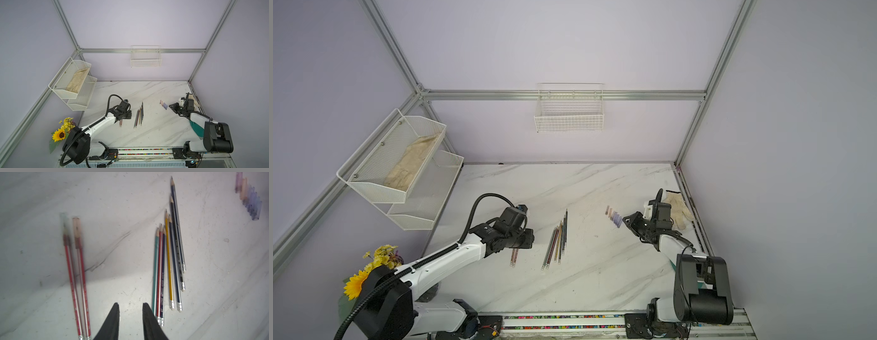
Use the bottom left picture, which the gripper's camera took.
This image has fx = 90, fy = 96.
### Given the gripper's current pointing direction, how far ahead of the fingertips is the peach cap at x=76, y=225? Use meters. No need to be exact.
0.10 m.

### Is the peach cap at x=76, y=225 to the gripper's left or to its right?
Left.

